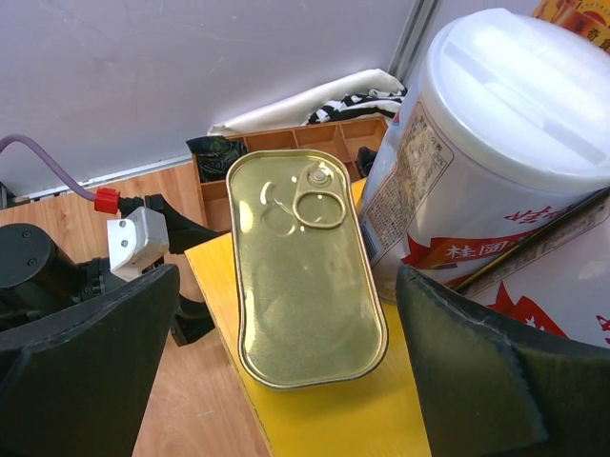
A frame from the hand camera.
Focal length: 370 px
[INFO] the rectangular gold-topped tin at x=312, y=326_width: 5 centimeters
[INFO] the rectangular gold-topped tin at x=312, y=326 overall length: 10 centimeters
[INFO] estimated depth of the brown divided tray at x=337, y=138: 66 centimeters
